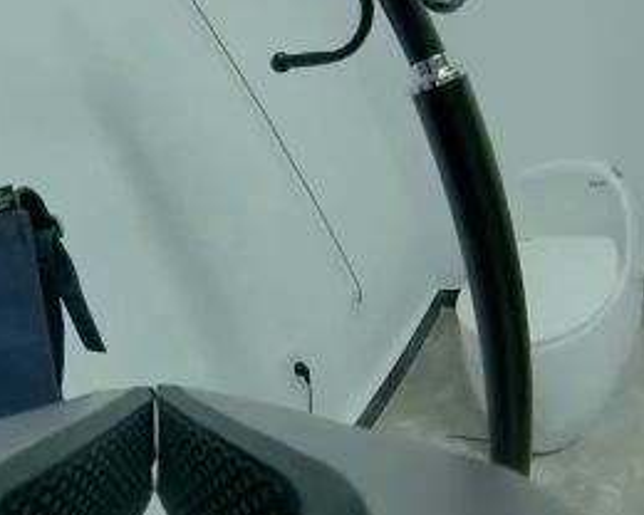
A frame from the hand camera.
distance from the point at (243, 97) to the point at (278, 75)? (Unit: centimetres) about 19.4 centimetres
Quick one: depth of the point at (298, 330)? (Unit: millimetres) about 1061 millimetres
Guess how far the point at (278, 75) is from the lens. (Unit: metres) about 1.077 metres
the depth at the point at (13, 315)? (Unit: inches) about 5.0 inches
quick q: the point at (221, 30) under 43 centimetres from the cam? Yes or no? no
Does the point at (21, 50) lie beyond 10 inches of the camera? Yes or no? yes
